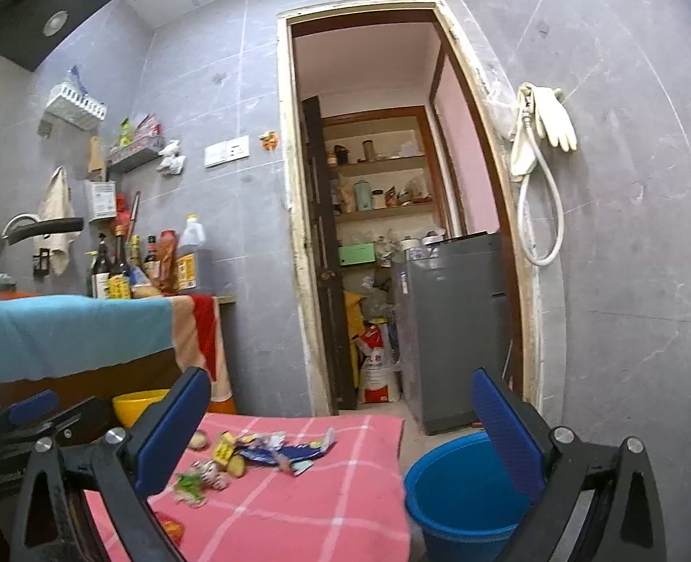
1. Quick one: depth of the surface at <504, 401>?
0.083 meters
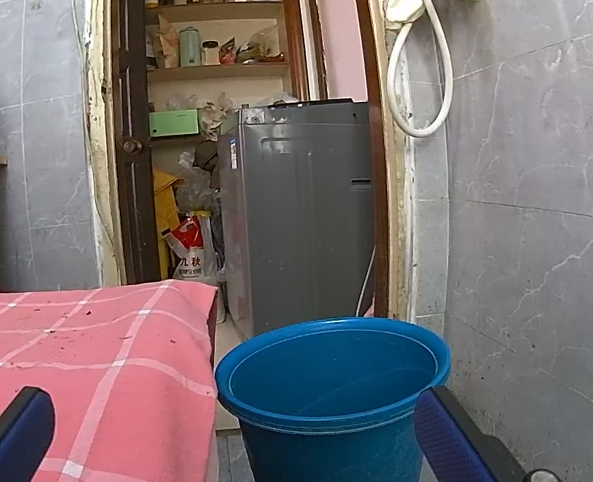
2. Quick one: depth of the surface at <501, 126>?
0.779 meters
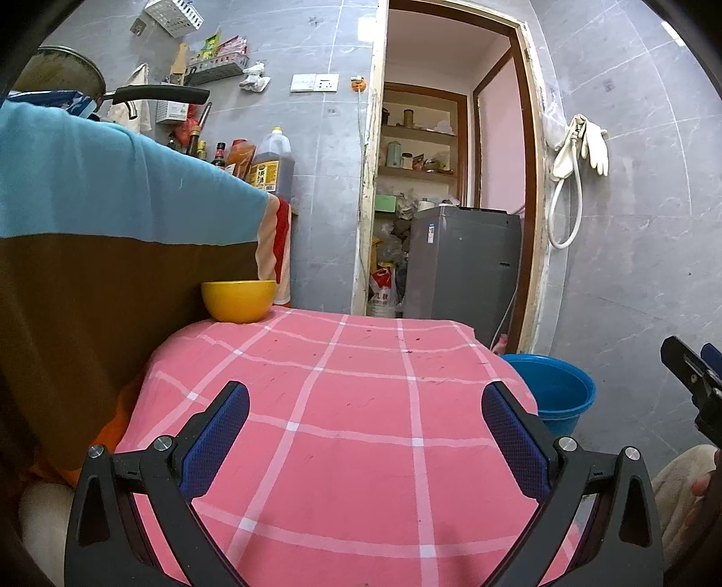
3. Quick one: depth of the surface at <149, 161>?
0.177 meters
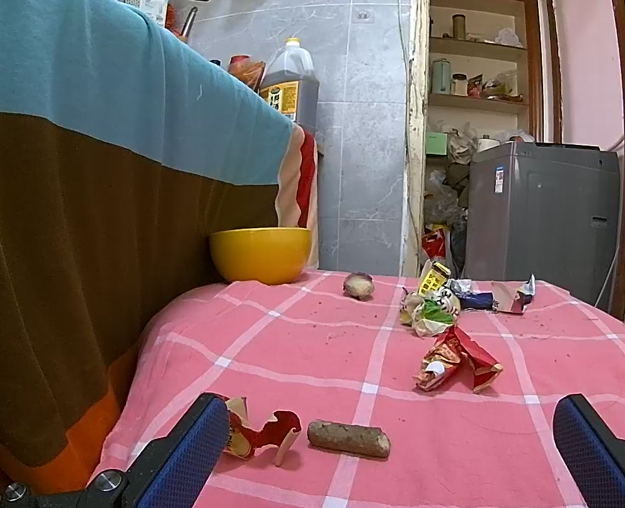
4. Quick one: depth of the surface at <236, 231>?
0.451 meters
